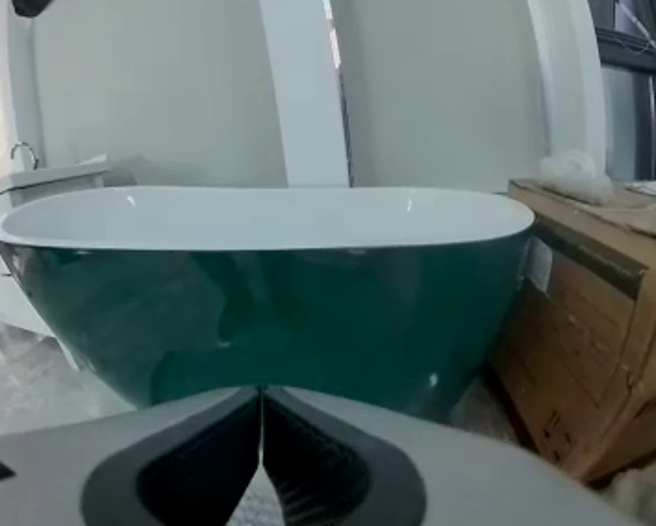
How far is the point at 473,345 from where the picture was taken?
460 millimetres

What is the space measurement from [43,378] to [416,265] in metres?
1.358

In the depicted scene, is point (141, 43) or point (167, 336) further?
point (141, 43)

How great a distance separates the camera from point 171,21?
0.817 meters

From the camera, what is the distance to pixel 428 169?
1025 millimetres

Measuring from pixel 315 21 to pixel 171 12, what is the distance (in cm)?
66.7

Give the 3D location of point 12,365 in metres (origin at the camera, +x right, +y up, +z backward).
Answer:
(-1.397, -0.515, -0.742)

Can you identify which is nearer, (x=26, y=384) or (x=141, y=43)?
(x=26, y=384)

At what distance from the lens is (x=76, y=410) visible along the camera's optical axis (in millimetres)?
629

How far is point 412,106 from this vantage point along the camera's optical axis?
37.15 inches

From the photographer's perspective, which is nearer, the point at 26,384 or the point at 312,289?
the point at 312,289

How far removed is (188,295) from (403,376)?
1.169 ft

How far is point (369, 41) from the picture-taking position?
0.863 meters

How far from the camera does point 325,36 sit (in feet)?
2.478

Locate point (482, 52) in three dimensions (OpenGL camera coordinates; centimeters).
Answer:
(59.6, 73.1, -84.2)

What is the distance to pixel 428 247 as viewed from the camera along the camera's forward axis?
1.133 ft

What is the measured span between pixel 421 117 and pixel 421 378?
2.900 ft
